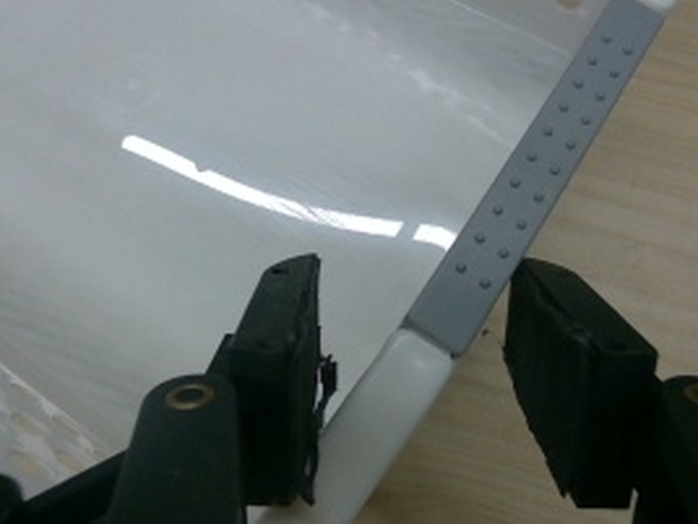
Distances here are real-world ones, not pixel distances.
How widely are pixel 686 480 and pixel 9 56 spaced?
25.8 centimetres

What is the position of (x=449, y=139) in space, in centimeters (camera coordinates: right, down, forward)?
(3.5, -4.2, 19.5)

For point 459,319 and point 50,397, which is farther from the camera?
point 50,397

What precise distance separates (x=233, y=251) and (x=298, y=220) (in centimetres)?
2.4

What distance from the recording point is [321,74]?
0.685ft

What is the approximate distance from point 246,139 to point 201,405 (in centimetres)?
14.8

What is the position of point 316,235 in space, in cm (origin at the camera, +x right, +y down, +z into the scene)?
(-1.0, -0.9, 18.6)

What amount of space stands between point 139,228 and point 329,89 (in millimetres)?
83

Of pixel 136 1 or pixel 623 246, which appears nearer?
pixel 623 246

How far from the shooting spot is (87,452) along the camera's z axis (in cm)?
15.7

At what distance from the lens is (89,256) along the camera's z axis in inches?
7.46

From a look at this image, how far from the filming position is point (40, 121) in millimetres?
211

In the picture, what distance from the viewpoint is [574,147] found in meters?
0.09

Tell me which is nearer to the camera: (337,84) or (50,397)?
(50,397)

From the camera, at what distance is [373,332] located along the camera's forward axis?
172 mm

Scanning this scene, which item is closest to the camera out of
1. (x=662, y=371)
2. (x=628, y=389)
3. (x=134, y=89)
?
(x=628, y=389)

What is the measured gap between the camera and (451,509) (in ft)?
0.51

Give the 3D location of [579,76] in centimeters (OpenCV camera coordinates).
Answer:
(4.0, -3.2, 9.8)

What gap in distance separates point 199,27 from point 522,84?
0.12 metres

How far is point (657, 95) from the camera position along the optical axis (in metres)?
0.20

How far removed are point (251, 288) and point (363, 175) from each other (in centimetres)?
5.3

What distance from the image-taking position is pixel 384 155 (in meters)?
0.20

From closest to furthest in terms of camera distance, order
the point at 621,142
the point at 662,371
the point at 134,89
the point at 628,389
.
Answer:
1. the point at 628,389
2. the point at 662,371
3. the point at 621,142
4. the point at 134,89
